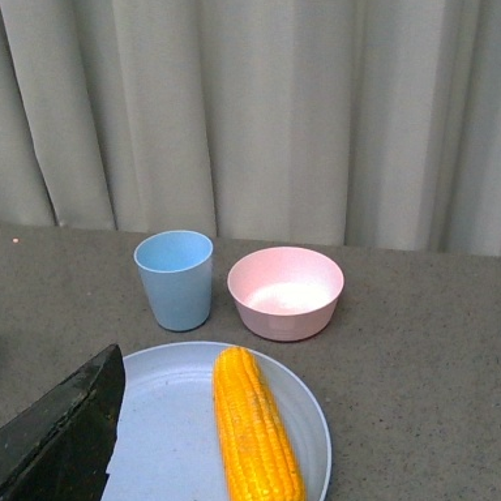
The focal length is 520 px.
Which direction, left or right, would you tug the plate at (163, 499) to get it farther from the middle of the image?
left
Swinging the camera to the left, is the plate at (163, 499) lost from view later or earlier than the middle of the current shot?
later
